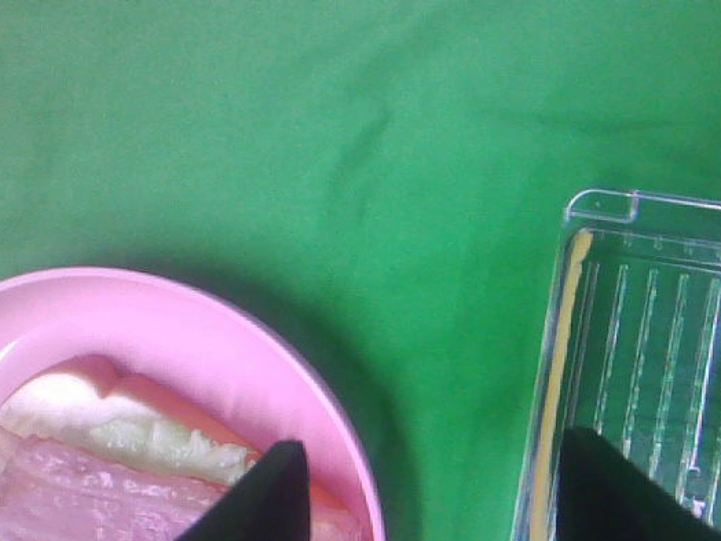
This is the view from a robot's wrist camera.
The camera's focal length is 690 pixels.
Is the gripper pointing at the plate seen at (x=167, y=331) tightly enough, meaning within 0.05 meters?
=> no
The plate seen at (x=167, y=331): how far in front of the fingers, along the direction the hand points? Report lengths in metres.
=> 0.146
